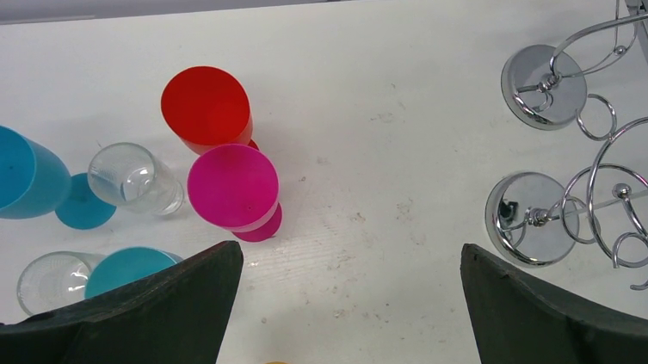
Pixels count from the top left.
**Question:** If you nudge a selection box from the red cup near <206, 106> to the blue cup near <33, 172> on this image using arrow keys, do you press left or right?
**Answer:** Left

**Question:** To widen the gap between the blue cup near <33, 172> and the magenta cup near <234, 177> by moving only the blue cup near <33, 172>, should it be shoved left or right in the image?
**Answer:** Left

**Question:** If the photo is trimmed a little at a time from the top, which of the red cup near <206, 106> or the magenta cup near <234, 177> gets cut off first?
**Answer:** The red cup

